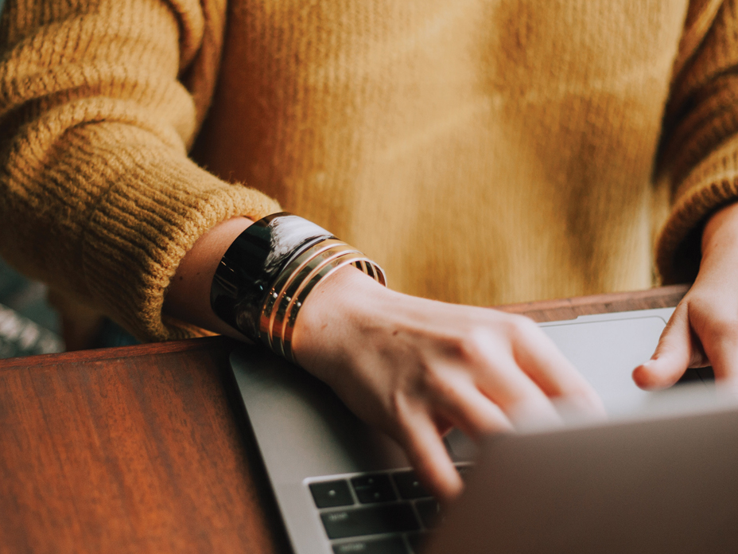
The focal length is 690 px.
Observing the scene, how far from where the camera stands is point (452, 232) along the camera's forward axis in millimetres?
717

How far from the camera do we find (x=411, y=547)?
1.01 feet

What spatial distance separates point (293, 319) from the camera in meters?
0.39

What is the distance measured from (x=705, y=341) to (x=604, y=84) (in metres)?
0.33

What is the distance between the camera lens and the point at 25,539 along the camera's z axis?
0.93 ft

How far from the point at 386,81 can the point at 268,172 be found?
133 mm

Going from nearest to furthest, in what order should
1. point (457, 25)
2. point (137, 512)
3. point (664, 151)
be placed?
point (137, 512) < point (457, 25) < point (664, 151)

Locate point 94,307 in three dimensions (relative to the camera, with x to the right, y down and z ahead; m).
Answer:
(-0.21, 0.02, 0.51)

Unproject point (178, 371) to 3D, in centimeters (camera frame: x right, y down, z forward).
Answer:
(-11, 5, 38)

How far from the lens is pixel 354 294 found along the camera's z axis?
405mm

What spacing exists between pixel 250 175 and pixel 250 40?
0.41 feet

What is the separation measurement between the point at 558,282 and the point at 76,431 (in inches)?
22.5

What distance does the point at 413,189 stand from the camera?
684mm

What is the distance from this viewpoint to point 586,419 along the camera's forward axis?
228 mm

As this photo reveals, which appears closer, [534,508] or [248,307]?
[534,508]

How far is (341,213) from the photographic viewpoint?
65cm

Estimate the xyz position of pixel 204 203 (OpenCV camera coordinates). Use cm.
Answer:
(-10, -4, 42)

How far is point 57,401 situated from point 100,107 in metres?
0.23

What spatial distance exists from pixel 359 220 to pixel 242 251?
0.27 metres

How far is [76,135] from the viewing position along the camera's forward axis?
0.47m

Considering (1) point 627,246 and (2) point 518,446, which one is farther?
(1) point 627,246

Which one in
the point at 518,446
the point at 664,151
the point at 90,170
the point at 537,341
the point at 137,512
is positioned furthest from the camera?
the point at 664,151

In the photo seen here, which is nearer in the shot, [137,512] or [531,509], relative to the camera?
[531,509]
